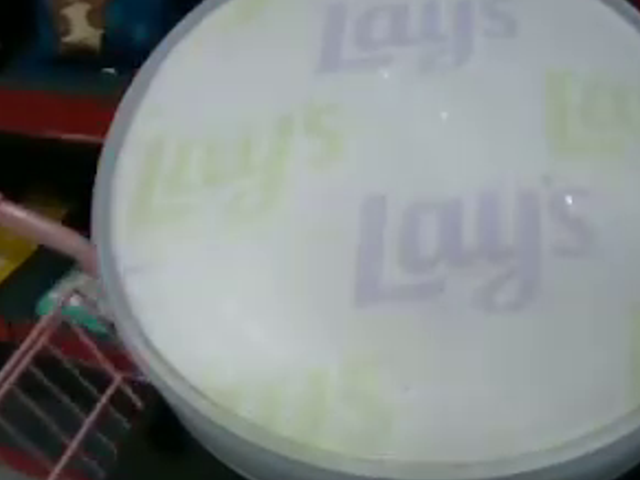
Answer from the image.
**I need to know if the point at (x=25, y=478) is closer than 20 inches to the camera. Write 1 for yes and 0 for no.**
0

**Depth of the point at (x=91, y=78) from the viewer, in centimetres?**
65.4 centimetres

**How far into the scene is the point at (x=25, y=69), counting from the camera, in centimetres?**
68.8 centimetres

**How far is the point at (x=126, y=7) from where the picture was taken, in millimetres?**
623 millimetres

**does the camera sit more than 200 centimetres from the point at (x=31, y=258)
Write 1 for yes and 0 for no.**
0

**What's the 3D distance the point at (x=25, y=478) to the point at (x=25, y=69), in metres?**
1.005 metres

